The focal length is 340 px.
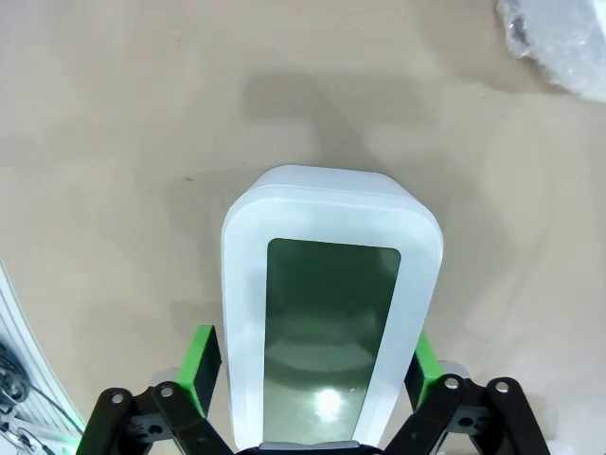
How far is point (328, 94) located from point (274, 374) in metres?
0.11

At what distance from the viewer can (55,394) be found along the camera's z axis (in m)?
0.41

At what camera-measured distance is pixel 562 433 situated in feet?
0.72

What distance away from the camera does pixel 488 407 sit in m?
0.09

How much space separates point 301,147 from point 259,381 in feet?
0.31

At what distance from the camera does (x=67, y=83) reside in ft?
0.41

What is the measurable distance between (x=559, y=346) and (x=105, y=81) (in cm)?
29.8

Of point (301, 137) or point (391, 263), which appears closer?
point (391, 263)

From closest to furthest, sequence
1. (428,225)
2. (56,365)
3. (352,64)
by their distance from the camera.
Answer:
(428,225)
(352,64)
(56,365)

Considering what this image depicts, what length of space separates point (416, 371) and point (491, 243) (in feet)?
0.24

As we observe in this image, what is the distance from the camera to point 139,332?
0.579 ft

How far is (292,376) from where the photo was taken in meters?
0.12

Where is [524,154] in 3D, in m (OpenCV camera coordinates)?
(0.100, -0.037, 0.133)

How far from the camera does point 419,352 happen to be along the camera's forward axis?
4.81 inches

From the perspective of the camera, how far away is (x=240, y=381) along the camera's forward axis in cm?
12.4

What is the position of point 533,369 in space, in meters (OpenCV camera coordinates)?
(0.153, 0.089, 0.183)

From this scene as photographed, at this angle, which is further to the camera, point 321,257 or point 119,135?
point 119,135

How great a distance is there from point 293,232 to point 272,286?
0.02 m

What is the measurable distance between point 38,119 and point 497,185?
22.6 centimetres

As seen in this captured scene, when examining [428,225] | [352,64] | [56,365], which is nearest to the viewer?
[428,225]

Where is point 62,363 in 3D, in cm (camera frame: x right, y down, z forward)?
(-17.5, 9.2, 19.4)

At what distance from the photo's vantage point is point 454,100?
0.13 m

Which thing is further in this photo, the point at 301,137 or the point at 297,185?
the point at 301,137
